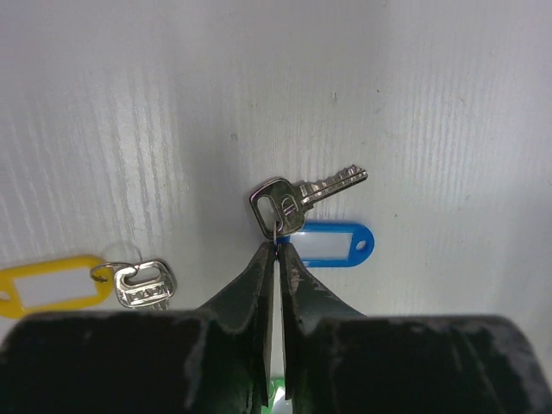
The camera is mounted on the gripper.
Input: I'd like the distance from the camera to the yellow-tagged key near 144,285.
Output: Approximately 14.4 centimeters
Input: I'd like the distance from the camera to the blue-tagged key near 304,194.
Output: Approximately 14.5 centimeters
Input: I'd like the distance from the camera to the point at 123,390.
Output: Approximately 2.9 centimeters
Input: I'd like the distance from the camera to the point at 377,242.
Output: Approximately 16.1 centimeters
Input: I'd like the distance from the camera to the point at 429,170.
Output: Approximately 15.4 centimeters
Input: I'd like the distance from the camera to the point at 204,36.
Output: Approximately 12.0 centimeters
